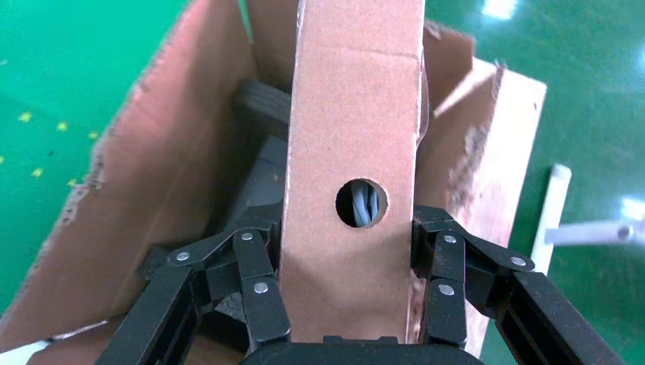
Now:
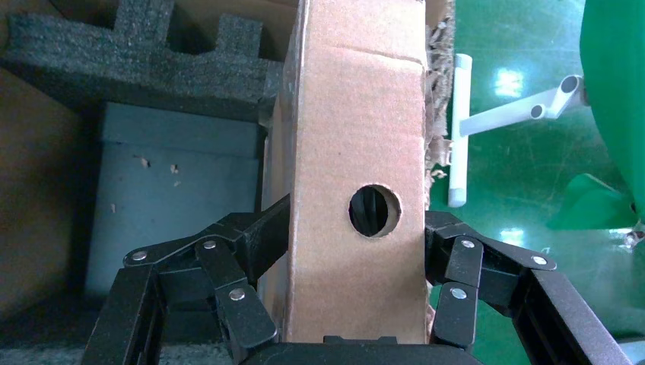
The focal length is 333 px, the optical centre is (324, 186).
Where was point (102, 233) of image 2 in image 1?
[236, 216]
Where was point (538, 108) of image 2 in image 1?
[625, 230]
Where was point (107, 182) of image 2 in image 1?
[251, 184]
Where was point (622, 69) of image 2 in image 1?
out of view
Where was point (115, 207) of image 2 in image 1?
[250, 201]
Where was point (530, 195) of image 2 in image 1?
[624, 332]
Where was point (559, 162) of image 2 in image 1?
out of view
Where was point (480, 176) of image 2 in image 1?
[561, 291]
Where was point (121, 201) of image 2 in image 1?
[254, 198]
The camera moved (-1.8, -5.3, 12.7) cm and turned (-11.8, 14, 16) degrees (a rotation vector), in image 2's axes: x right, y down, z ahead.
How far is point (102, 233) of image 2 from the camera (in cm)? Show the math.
In image 1: (236, 216)
Lens distortion: small
Corrected for the turn = (236, 216) rotated by (11.8, -14, -16) degrees = (146, 185)
Parallax in y = 185 - 233 = -48 px
Pixels from centre = 185 - 186 = -1 px
Depth = (focal length × move down - pixels from centre × move ahead) / parallax = (333 × (-5.3) - (-1) × 12.7) / (-48) = (-1764.9 - (-12.7)) / (-48) = -1752.2 / (-48) = 36.5 cm
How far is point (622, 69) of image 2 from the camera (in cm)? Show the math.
In image 1: out of view, so can't triangulate
Estimated depth ≈ 54.5 cm
